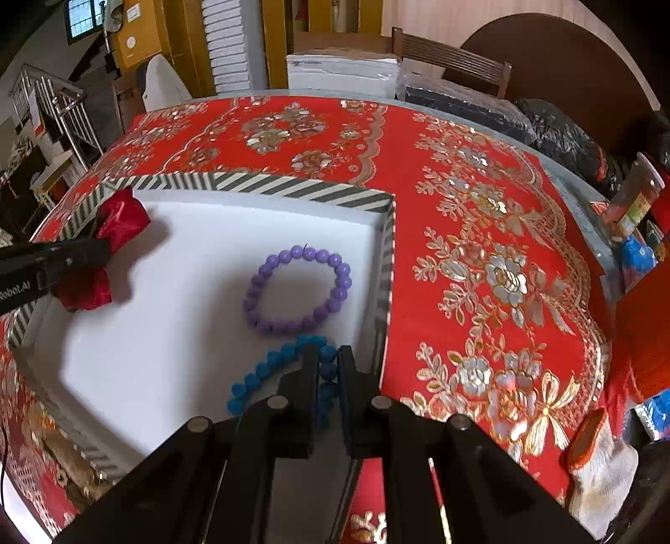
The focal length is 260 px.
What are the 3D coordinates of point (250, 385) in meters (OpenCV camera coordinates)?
(-0.040, 0.055, 0.131)

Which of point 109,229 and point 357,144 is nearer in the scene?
point 109,229

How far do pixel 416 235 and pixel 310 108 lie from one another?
302mm

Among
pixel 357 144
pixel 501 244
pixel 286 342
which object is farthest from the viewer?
pixel 357 144

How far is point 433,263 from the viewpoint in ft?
0.602

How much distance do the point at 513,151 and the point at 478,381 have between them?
1.353 ft

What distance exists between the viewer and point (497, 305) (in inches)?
6.46

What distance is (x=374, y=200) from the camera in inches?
6.91

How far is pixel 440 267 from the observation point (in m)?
0.182

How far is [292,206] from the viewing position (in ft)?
0.651

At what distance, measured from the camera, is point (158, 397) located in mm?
128

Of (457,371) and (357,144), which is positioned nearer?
(457,371)

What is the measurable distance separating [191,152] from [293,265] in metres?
0.256

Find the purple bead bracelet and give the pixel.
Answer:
(300, 289)

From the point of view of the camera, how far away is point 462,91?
1.350 ft

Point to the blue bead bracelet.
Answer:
(268,368)

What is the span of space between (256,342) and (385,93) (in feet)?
1.868

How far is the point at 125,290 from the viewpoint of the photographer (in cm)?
16.8

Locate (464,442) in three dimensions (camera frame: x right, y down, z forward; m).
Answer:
(0.039, 0.043, 0.053)
